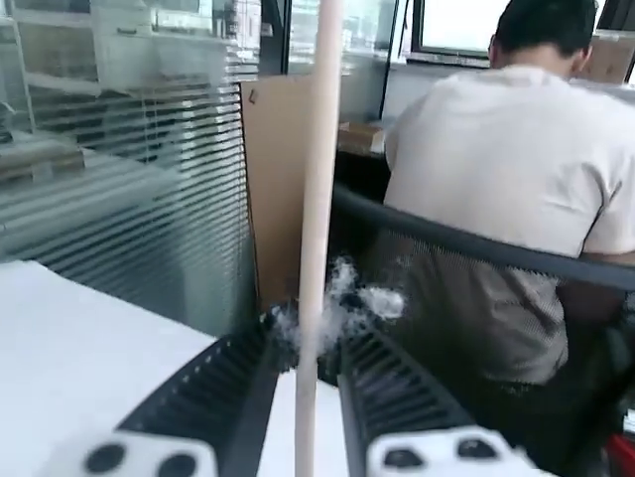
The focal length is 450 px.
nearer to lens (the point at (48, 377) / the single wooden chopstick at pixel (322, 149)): The single wooden chopstick at pixel (322, 149).
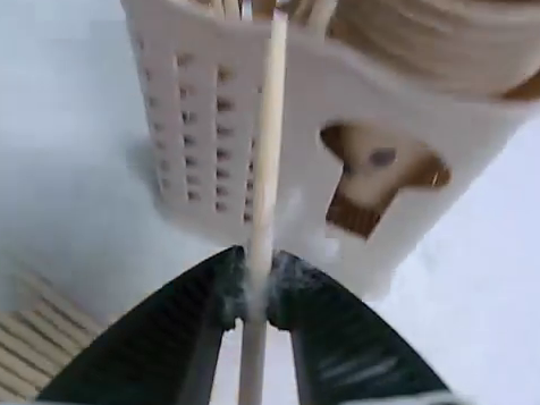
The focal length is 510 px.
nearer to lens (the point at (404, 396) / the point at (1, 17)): The point at (404, 396).
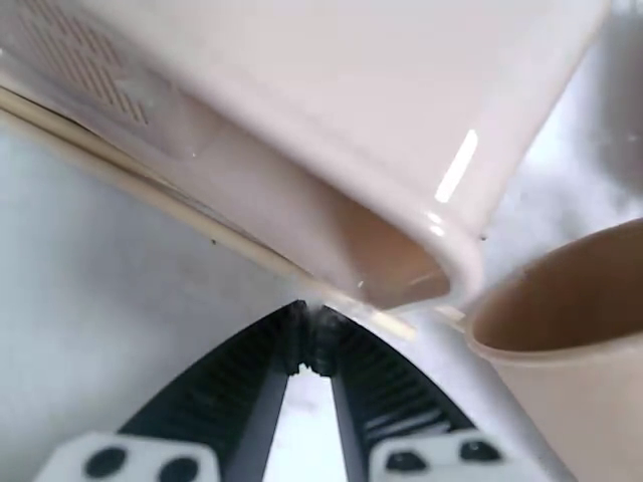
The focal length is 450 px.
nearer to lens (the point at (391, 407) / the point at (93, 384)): The point at (391, 407).
